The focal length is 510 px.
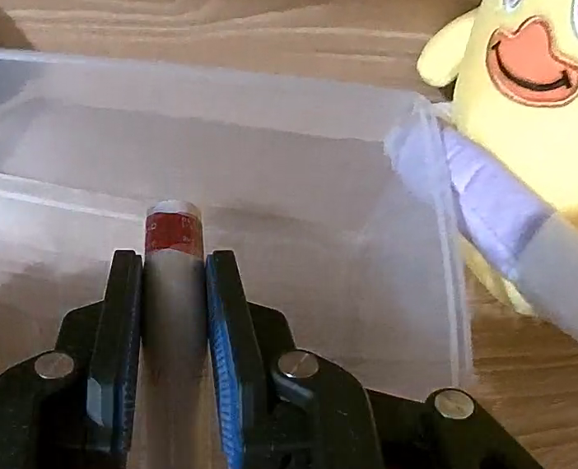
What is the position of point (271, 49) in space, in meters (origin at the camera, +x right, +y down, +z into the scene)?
(-0.008, -0.100, 0.264)

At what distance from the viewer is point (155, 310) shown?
11.1 centimetres

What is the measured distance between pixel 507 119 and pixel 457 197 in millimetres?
33

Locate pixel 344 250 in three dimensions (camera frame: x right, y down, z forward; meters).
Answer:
(0.024, 0.007, 0.222)

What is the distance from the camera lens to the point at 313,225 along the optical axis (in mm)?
227

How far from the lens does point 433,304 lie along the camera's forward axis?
138 mm

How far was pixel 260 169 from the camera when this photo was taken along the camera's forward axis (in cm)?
20.5

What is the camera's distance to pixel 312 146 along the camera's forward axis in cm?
19.4

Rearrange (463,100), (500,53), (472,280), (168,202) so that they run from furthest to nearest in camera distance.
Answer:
(472,280) > (463,100) > (500,53) > (168,202)

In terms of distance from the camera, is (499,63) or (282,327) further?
(499,63)

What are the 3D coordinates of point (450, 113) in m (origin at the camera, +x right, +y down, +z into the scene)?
(0.068, -0.046, 0.197)

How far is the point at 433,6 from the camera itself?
0.242 meters

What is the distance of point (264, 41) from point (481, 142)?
0.469ft

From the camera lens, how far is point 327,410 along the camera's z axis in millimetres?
77

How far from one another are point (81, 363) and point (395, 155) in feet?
0.479

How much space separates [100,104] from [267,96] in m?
0.064

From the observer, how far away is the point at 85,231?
0.689 feet

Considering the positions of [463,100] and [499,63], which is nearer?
[499,63]

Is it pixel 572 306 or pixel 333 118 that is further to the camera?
pixel 333 118

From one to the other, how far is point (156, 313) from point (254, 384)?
0.124ft

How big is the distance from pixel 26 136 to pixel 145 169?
0.180ft

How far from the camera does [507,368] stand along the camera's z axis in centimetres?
19.7

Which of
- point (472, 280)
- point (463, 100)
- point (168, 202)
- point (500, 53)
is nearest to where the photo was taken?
point (168, 202)
